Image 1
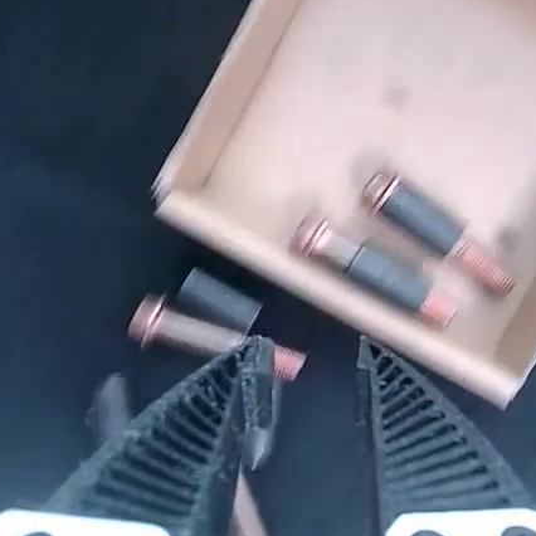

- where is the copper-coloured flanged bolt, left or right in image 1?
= right
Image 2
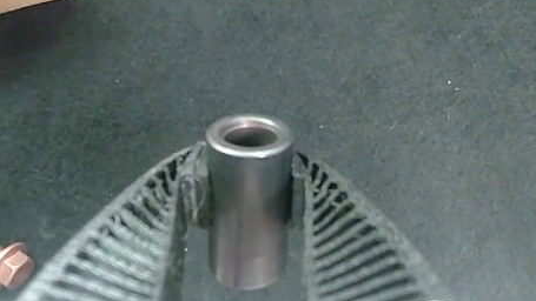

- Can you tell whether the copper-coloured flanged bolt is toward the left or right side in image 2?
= left
